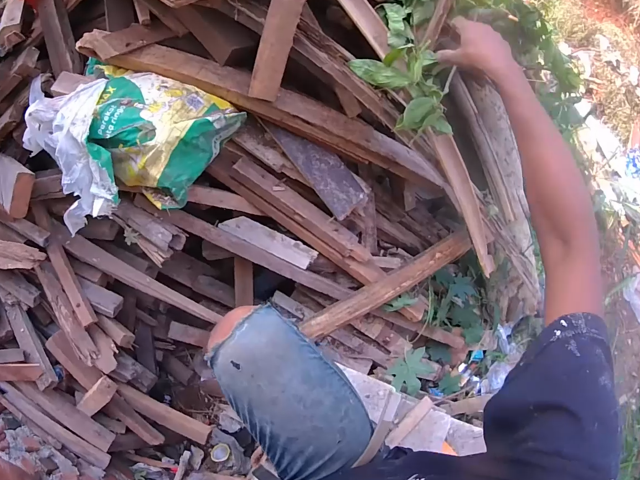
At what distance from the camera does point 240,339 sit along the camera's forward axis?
1.021 feet

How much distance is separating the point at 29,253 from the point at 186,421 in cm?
64.2

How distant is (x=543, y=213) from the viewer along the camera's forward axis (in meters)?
0.314

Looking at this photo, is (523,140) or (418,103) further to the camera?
(418,103)

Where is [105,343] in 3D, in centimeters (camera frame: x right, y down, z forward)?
(-56.7, 28.2, 75.0)

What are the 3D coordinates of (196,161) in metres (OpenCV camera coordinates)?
(-0.248, -0.161, 0.649)

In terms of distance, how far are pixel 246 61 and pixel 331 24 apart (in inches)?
8.32

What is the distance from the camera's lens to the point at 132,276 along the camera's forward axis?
0.799 m

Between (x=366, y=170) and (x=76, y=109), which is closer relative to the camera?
(x=76, y=109)

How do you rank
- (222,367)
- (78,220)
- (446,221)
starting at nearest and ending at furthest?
(222,367)
(78,220)
(446,221)

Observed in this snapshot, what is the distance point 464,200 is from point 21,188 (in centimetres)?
95.3

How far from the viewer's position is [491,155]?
92.1 cm

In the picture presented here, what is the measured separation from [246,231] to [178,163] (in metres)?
0.303

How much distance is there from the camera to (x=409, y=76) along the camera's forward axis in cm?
53.7

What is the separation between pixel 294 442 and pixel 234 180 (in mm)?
634

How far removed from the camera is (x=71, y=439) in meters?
0.631

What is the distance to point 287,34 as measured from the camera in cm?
56.1

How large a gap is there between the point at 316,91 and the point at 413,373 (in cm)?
82.5

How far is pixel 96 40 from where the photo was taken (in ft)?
1.764

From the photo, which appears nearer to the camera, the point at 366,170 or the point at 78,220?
the point at 78,220

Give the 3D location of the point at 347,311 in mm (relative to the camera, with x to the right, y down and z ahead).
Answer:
(71, 178, 845)

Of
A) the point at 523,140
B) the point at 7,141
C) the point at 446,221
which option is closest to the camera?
the point at 523,140

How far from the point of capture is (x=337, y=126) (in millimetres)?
749
